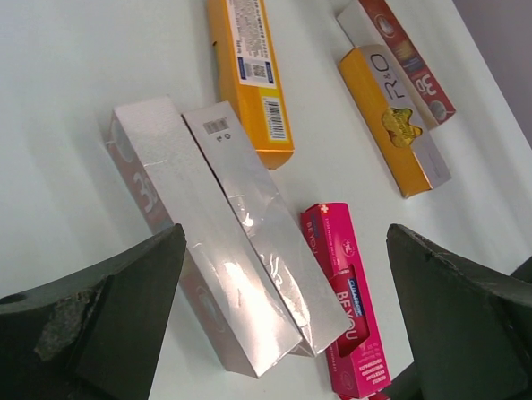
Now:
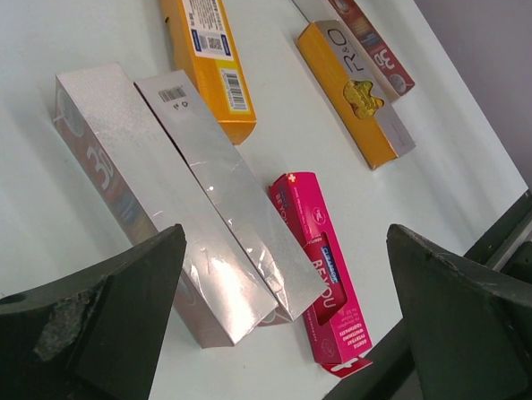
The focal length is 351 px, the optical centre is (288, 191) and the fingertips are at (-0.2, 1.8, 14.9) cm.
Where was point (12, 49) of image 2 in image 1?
[75, 76]
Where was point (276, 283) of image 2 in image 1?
[302, 319]
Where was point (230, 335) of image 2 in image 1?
[255, 368]
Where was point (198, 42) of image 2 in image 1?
[243, 70]
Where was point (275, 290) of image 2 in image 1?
[301, 325]
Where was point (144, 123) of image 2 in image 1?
[189, 156]
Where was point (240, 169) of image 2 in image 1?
[275, 203]
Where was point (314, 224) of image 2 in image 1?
[342, 255]
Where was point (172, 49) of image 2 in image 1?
[218, 75]
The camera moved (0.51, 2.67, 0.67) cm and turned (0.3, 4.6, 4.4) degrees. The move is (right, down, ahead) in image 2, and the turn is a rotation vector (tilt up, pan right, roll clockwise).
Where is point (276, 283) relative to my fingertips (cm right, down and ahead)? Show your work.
In image 1: (302, 319)
Lens distortion: small
Without the rotation = (302, 319) rotated by (-0.3, -4.6, -4.4) degrees = (284, 321)
Disparity in y = 321 - 283 = 38 px
Pixels from centre = 321 - 191 = 130 px
Depth = (focal length · move down - pixels from centre · move ahead) / disparity = (351 · 2.67 - 130 · 0.67) / 38 = (937.17 - 87.1) / 38 = 850.07 / 38 = 22.4 cm
Right of the camera = (x - centre x) · depth / focal length = (276 - 288) · 22.4 / 351 = -0.8 cm
Down from the camera = (y - centre y) · depth / focal length = (283 - 191) · 22.4 / 351 = 5.9 cm
Offset = (right, down, depth) - fingertips = (-0.8, 5.9, 22.4) - (-0.2, 1.8, 14.9) = (-0.6, 4.1, 7.5) cm
Would closing now pinch that exact spot? no
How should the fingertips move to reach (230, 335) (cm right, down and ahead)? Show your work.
In image 1: (255, 368)
Lens distortion: small
Without the rotation = (255, 368) rotated by (-0.3, -4.6, -4.4) degrees = (240, 375)
Disparity in y = 375 - 335 = 40 px
Pixels from centre = 375 - 191 = 184 px
Depth = (focal length · move down - pixels from centre · move ahead) / disparity = (351 · 2.67 - 184 · 0.67) / 40 = (937.17 - 123.28) / 40 = 813.89 / 40 = 20.3 cm
Right of the camera = (x - centre x) · depth / focal length = (230 - 288) · 20.3 / 351 = -3.4 cm
Down from the camera = (y - centre y) · depth / focal length = (335 - 191) · 20.3 / 351 = 8.3 cm
Offset = (right, down, depth) - fingertips = (-3.4, 8.3, 20.3) - (-0.2, 1.8, 14.9) = (-3.2, 6.5, 5.4) cm
Would closing now pinch that exact spot? no
